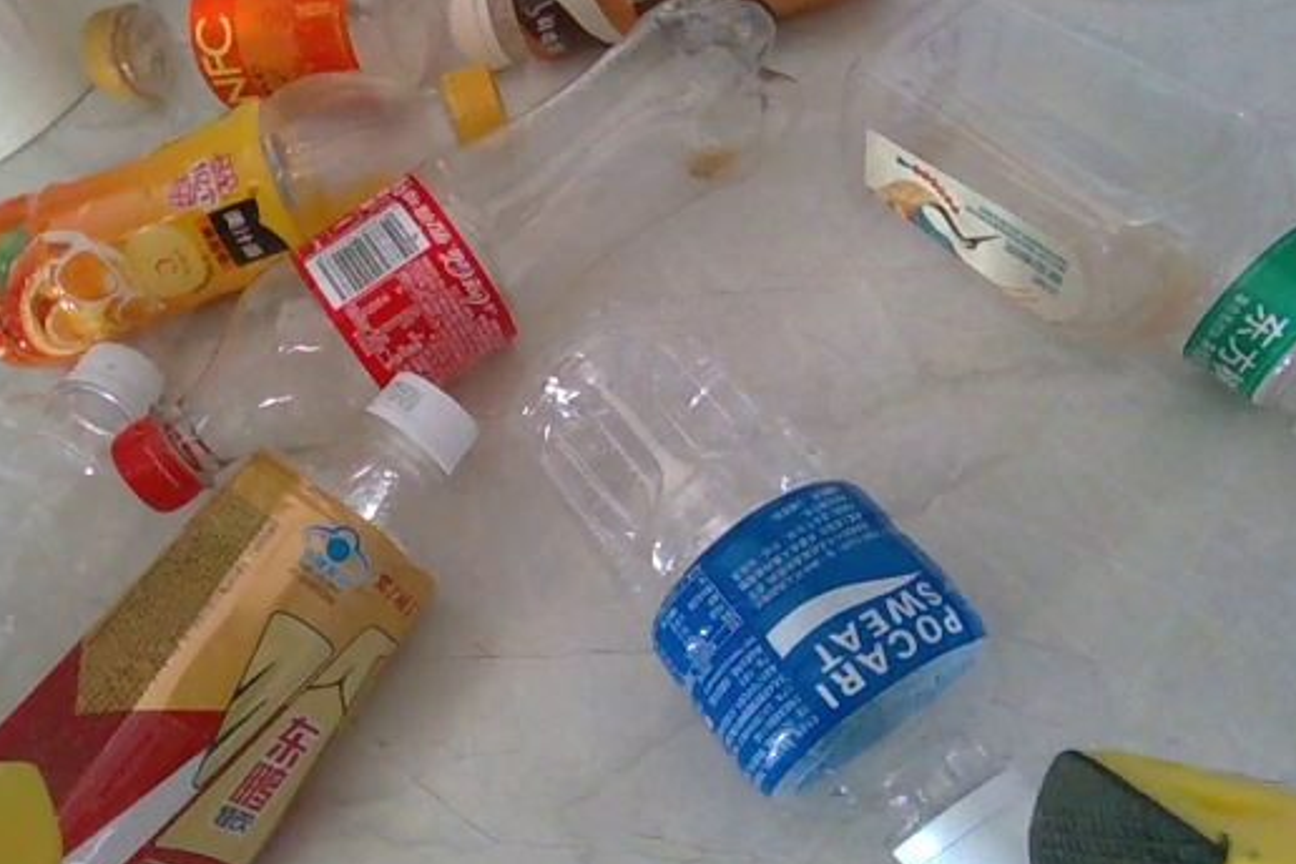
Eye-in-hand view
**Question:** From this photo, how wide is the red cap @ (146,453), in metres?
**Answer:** 0.019 m

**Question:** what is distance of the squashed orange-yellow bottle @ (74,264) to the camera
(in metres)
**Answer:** 0.339 m

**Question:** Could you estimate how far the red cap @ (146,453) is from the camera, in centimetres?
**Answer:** 30.1 cm

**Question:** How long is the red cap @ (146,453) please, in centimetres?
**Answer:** 2.8 cm

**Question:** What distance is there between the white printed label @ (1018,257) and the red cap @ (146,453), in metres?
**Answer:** 0.257 m

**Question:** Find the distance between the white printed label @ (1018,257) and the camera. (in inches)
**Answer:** 10.4 in

